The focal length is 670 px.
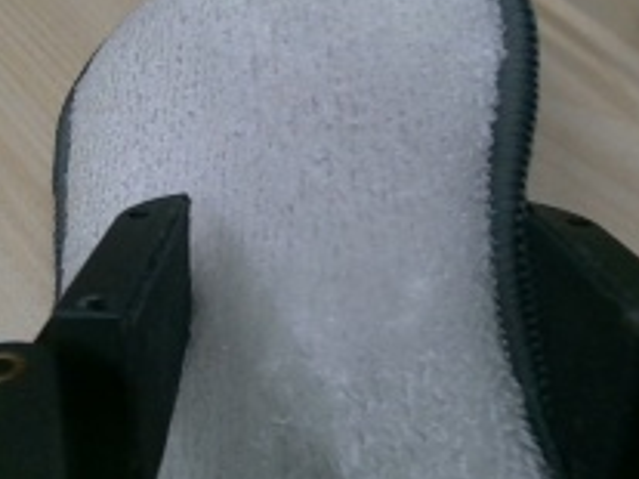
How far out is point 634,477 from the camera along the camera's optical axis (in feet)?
0.240

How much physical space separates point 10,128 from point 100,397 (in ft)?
0.332

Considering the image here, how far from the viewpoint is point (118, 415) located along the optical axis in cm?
7.0

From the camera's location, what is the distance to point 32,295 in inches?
5.30

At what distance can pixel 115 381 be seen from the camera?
69mm

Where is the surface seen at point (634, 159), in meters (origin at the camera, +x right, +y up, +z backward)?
(0.066, 0.017, -0.144)

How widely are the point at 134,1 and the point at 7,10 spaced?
0.032 metres

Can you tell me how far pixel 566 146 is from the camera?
5.73 inches

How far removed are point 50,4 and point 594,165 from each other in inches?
5.23

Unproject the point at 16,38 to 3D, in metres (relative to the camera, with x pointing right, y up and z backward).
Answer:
(-0.074, 0.049, -0.157)

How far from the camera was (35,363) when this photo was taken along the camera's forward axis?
6.5 cm

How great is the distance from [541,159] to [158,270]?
0.314 ft

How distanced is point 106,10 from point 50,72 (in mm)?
21

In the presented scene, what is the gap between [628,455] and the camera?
7.2 cm

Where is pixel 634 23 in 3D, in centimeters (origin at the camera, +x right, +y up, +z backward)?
(7.3, 5.0, -15.7)

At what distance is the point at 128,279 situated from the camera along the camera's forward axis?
7.4cm

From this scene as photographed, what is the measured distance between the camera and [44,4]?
0.526 feet
